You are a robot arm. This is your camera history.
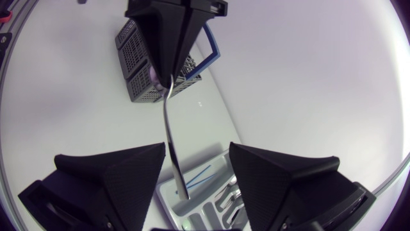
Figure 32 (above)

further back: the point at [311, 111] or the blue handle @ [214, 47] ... point at [311, 111]
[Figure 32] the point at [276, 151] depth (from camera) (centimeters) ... 67
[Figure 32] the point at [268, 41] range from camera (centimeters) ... 66
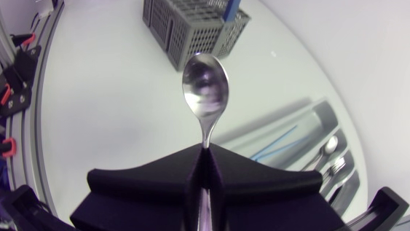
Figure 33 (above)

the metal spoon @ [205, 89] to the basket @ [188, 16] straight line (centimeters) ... 19
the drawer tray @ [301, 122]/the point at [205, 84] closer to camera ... point at [205, 84]
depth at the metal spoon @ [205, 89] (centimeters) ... 10
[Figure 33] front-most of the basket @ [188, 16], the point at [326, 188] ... basket @ [188, 16]
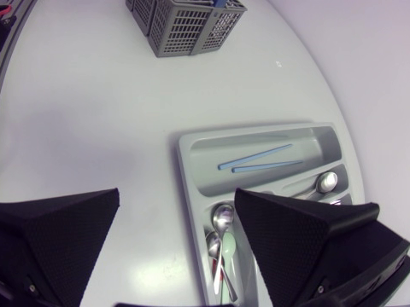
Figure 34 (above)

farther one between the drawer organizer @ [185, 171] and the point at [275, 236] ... drawer organizer @ [185, 171]
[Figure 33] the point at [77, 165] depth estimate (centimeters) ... 19
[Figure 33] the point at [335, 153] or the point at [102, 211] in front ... point at [102, 211]
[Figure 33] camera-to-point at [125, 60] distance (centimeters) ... 30
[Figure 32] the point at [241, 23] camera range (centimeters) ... 72
